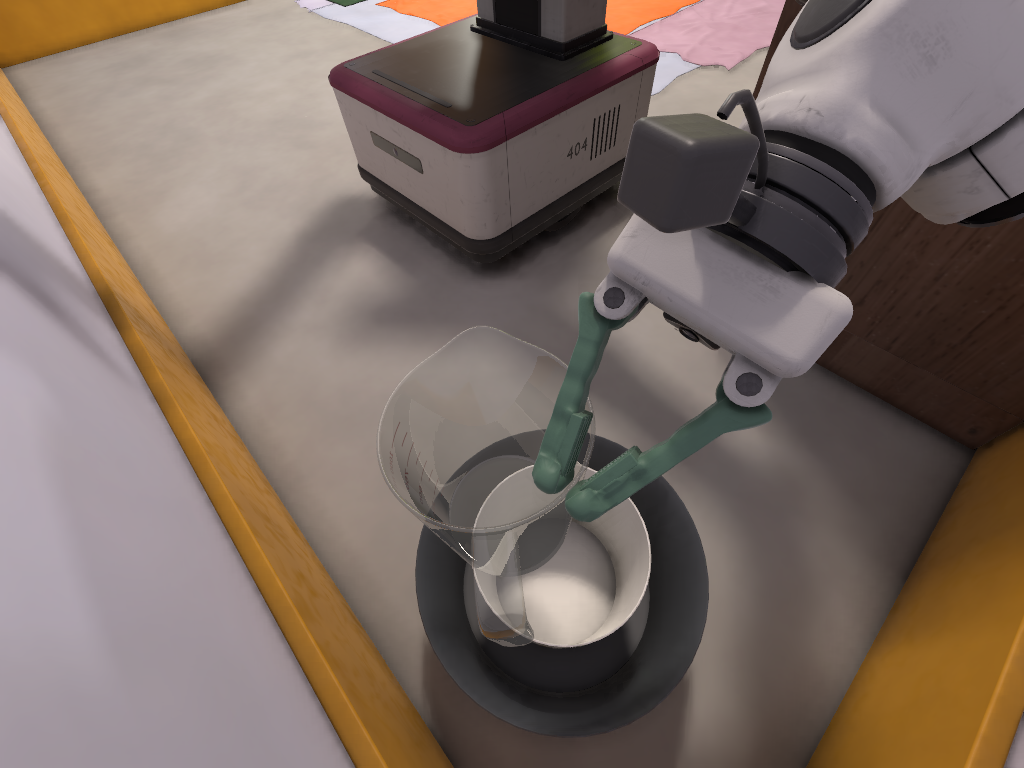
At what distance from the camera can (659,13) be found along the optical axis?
1.461 m

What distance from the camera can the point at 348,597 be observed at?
0.475 m

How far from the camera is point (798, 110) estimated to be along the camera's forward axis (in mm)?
149

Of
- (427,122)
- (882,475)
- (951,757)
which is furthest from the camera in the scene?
(427,122)

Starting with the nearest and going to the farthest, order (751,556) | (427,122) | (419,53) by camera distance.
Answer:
(751,556), (427,122), (419,53)

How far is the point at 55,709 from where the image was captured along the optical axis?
5.14 inches

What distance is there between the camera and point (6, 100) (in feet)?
3.188

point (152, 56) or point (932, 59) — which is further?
point (152, 56)

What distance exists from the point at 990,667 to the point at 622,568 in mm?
252

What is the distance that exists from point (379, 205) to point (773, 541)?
882mm

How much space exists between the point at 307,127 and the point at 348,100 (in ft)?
1.736

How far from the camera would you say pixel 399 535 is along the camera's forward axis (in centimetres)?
51.1

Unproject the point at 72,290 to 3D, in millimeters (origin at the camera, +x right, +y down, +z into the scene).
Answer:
(-450, -96, 452)

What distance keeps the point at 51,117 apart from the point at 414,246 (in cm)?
129.5

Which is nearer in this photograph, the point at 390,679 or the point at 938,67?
the point at 938,67

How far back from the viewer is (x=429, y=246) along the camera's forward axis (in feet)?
2.682

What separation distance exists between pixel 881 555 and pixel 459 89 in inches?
30.96

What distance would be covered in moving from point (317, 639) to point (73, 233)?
2.230 ft

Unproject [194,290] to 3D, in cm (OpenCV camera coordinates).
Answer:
(-56.2, -16.5, 78.1)

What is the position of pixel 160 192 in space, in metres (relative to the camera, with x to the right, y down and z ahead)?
(-0.780, -0.425, 0.979)

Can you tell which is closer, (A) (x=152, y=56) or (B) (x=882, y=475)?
(B) (x=882, y=475)

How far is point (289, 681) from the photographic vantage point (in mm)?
271

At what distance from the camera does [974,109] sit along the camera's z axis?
5.68 inches
